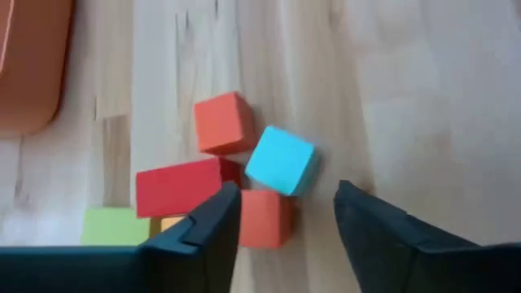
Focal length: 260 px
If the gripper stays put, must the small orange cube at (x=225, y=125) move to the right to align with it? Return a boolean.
True

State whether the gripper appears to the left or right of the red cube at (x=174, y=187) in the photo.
right

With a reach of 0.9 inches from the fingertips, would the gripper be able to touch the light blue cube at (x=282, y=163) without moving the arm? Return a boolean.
False

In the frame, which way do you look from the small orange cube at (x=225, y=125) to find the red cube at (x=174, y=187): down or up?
down

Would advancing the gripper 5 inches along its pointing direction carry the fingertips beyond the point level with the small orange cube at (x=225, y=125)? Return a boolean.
True

